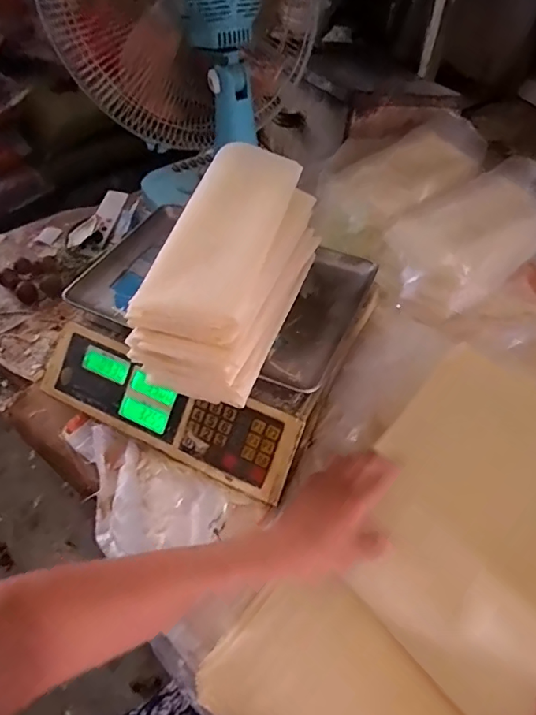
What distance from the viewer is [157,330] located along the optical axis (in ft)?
1.507

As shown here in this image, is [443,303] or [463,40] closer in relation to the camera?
[443,303]

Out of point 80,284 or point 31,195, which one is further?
point 31,195

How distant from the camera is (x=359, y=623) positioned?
43.2cm

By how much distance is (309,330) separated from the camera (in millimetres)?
550

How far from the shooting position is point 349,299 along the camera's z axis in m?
0.571

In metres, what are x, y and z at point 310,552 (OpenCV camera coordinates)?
(0.036, 0.163, 0.397)

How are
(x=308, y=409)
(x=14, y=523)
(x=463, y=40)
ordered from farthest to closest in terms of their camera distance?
(x=463, y=40) > (x=14, y=523) > (x=308, y=409)

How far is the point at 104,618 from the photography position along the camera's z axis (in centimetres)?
34.7

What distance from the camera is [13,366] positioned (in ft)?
2.241

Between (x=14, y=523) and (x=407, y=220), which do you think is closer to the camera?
(x=407, y=220)

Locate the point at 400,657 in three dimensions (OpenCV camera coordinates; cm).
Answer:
(11.7, 26.3, 41.6)

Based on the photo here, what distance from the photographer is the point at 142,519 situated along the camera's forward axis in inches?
20.23

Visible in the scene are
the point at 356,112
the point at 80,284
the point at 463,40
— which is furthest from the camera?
the point at 463,40

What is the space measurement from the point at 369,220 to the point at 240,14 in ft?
1.029

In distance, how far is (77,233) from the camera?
79.2 cm

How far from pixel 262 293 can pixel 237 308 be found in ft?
0.201

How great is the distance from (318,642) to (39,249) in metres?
0.753

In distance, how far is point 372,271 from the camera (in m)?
0.602

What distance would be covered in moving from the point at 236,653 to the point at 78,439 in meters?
0.313

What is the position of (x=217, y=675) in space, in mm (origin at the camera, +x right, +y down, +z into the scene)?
(-43, 275, 413)

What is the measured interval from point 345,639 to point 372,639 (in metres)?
0.024

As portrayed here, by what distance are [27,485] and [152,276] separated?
30.75 inches
